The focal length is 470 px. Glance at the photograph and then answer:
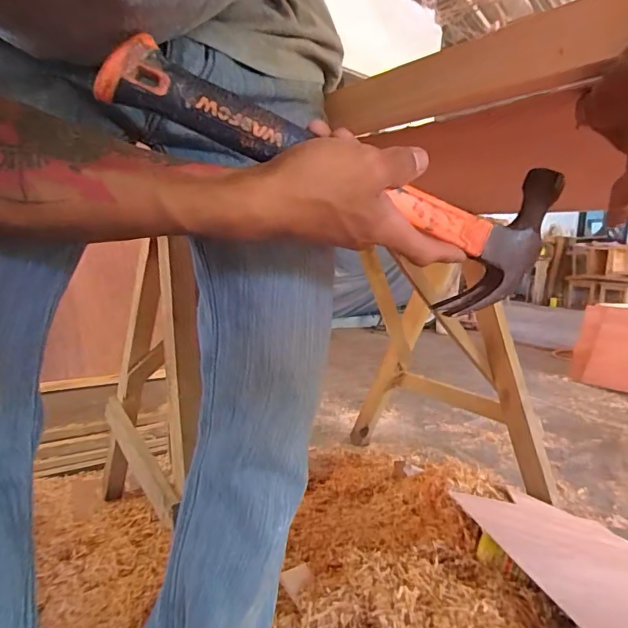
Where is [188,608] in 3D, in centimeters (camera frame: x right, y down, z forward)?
(-12.3, 29.0, 46.0)

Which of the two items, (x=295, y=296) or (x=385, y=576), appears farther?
(x=385, y=576)

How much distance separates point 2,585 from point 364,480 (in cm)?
95.1

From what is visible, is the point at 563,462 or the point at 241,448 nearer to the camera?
the point at 241,448

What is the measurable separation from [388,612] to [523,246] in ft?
1.60

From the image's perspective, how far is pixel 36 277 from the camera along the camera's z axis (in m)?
0.32

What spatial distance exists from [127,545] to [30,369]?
0.70 m

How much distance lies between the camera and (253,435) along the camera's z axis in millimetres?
430

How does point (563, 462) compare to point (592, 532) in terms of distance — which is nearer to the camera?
point (592, 532)

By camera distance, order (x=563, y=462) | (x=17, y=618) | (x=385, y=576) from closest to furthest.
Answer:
1. (x=17, y=618)
2. (x=385, y=576)
3. (x=563, y=462)

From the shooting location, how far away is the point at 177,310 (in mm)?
708

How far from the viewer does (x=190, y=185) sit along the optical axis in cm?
26.0

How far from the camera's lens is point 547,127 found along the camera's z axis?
1.14 metres

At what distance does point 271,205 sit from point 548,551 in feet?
2.55

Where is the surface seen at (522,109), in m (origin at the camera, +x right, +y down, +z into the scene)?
(0.532, -0.521, 1.190)

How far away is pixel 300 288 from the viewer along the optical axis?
42.6cm

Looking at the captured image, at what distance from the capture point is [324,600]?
0.62 metres

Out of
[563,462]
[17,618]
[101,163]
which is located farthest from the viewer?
[563,462]

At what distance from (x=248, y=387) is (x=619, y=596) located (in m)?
0.70

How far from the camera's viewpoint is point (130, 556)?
2.814 ft

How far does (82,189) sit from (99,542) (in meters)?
0.91

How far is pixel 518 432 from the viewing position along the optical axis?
1.07m

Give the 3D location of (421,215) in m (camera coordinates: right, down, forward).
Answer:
(0.076, -0.070, 0.333)
